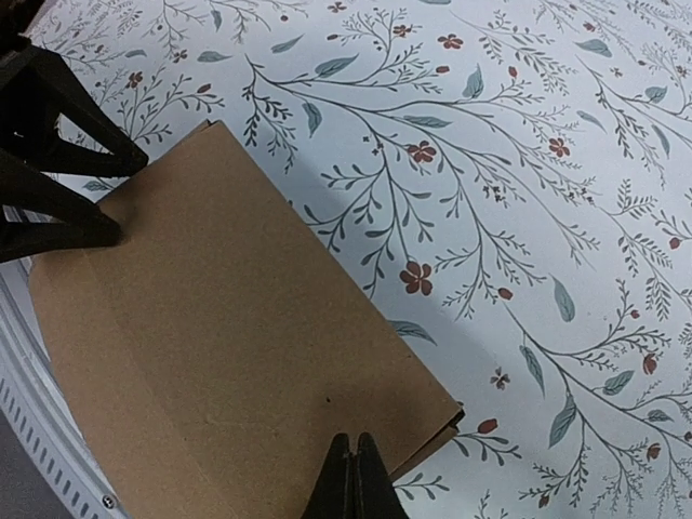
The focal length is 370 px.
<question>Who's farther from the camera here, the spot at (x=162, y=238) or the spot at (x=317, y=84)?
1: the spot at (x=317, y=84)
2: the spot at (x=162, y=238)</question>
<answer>1</answer>
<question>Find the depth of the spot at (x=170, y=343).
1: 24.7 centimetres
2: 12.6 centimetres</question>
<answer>2</answer>
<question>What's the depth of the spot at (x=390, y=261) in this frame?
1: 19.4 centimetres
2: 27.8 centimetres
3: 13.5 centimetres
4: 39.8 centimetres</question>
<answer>1</answer>
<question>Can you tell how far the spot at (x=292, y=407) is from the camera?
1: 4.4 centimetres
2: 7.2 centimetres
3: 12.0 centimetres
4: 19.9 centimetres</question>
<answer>3</answer>
